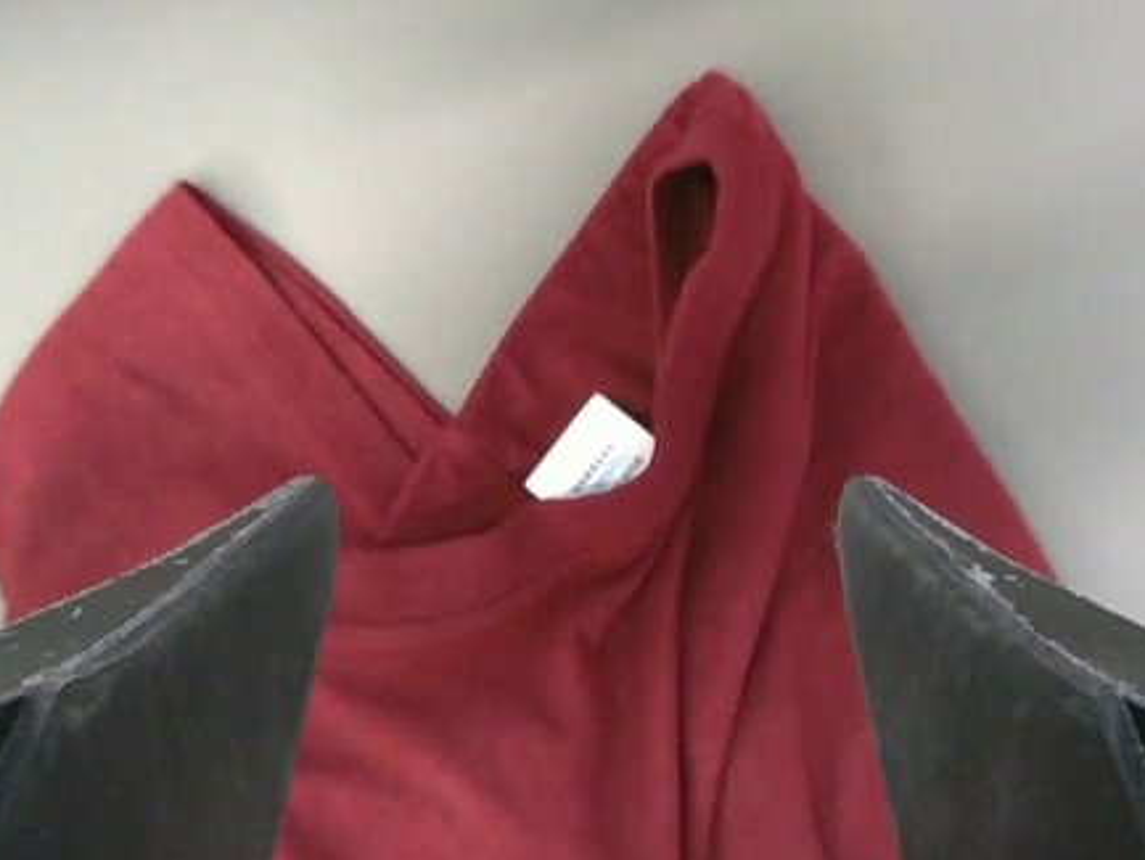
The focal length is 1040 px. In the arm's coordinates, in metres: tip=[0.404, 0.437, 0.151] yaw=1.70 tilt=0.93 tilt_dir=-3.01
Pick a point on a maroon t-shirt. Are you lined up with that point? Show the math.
Maroon t-shirt: pixel (591, 774)
Spot straight below the gripper: (594, 469)
Gap right in the image ≈ 0.000 m
Gap up in the image ≈ -0.071 m
Image right, in the arm's axes = (cos(yaw), sin(yaw)) = (cos(1.70), sin(1.70)) = (-0.129, 0.992)
Image up, in the arm's axes = (-sin(yaw), cos(yaw)) = (-0.992, -0.129)
Move = gap right · image right + gap up · image up = 0.000 · (-0.129, 0.992) + (-0.071) · (-0.992, -0.129) = (0.070, 0.009) m
Goal = tip + move = (0.404, 0.437) + (0.070, 0.009) = (0.474, 0.446) m
Length of the move = √(0.070² + 0.009²) = 0.071 m
Lined up (within 0.02 m)? 0.071 ≥ 0.02, so no
